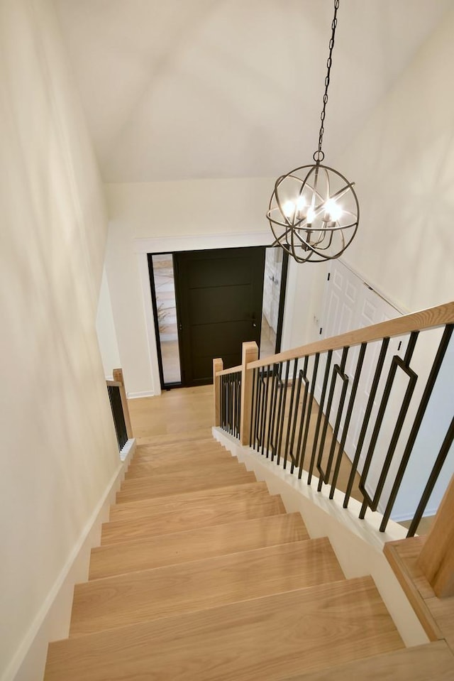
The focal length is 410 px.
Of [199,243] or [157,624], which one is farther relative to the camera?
[199,243]

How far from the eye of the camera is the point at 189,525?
217 cm

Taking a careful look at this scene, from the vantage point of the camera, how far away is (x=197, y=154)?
3.72 m

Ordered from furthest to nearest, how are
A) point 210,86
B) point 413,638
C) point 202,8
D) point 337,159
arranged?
point 337,159, point 210,86, point 202,8, point 413,638

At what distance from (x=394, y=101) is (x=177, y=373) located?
3985 mm

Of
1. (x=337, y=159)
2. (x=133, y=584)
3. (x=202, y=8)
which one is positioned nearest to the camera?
(x=133, y=584)

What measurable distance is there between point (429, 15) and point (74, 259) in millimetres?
2618

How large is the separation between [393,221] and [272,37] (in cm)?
152

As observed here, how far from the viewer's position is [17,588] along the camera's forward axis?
1.15 metres

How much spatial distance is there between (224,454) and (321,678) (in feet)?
8.66

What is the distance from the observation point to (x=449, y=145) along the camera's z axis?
2516 mm

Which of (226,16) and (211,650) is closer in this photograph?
(211,650)

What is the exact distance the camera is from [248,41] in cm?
262

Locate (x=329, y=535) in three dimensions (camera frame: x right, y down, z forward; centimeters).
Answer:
(41, 79, 164)

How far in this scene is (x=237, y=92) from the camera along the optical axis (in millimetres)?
3045

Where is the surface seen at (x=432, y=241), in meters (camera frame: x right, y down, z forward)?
(1.37, -0.66, 2.71)

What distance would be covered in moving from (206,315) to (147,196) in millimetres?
1603

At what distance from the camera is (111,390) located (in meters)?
3.43

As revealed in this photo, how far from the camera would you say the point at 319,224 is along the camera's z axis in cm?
468

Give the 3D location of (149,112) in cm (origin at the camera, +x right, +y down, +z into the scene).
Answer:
(-60, -176, 314)

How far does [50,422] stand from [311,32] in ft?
9.12

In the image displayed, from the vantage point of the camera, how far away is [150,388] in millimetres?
5211

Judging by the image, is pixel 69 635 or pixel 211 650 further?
pixel 69 635
